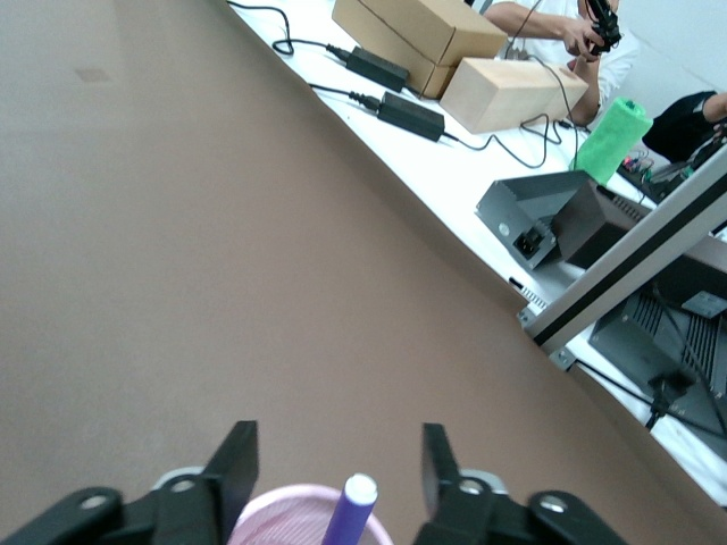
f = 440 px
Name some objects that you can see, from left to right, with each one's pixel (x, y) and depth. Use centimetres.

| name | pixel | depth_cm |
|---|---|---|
| pink mesh cup | [298, 514] | 21.6 |
| purple marker | [358, 497] | 15.2 |
| black power supply | [368, 65] | 74.2 |
| black power adapter | [374, 67] | 74.3 |
| black power adapter | [393, 109] | 67.1 |
| cardboard box | [428, 39] | 73.5 |
| cardboard box | [483, 95] | 73.9 |
| green plastic wrap roll | [625, 123] | 73.8 |

